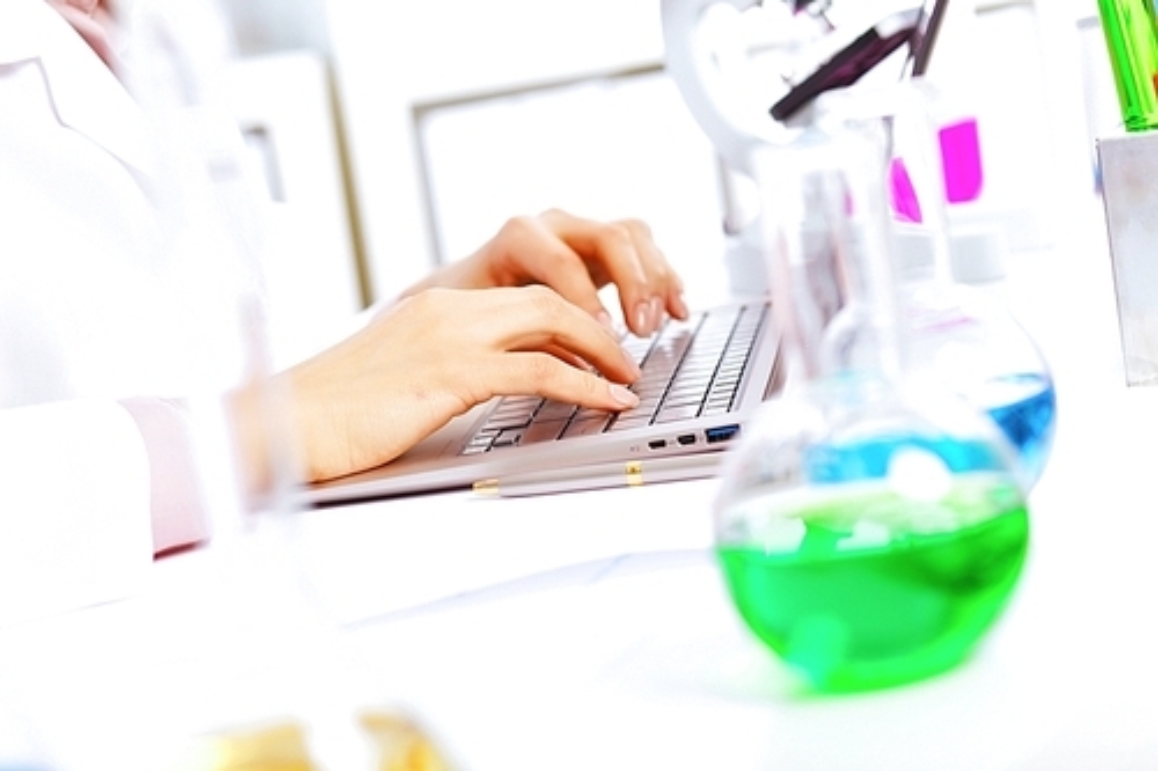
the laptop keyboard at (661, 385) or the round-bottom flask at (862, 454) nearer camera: round-bottom flask
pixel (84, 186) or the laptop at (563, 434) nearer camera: laptop at (563, 434)
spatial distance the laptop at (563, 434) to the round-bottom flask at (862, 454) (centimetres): 28.8
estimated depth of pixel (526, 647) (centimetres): 70.8
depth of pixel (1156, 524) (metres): 0.731
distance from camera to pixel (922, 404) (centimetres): 65.3
